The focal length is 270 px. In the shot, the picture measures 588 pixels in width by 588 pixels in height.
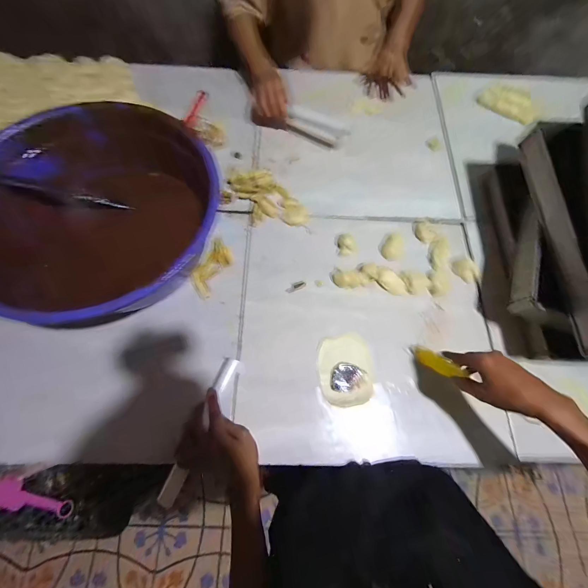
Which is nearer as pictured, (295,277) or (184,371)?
(184,371)

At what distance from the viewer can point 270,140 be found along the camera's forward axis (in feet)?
2.254

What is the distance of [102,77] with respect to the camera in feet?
2.347

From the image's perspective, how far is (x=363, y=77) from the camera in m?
0.768

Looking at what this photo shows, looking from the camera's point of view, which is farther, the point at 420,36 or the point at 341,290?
the point at 420,36

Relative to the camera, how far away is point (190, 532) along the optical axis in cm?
116.0

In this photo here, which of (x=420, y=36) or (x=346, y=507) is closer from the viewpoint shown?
(x=346, y=507)

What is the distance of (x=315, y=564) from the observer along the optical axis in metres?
0.373

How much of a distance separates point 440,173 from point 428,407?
564 mm

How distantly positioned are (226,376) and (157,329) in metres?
0.161

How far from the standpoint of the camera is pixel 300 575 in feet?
1.199

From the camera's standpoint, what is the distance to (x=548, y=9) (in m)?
0.854

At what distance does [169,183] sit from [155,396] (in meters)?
0.504

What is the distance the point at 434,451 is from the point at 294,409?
0.255m

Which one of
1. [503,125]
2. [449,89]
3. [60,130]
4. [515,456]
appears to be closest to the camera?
[515,456]

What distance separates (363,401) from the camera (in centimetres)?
49.6

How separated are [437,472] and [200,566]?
4.240ft

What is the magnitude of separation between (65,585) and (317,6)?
2180 mm

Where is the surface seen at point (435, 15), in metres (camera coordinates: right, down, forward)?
(0.523, -1.031, 1.006)

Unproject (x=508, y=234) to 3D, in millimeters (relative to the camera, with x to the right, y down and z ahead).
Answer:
(469, -130, 597)

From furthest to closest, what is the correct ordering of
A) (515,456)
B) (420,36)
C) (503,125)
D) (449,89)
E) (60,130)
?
(420,36) → (449,89) → (503,125) → (60,130) → (515,456)

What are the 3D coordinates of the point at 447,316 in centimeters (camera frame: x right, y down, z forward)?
(31.3, 4.6, 55.5)

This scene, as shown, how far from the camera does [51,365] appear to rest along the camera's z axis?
0.733 metres
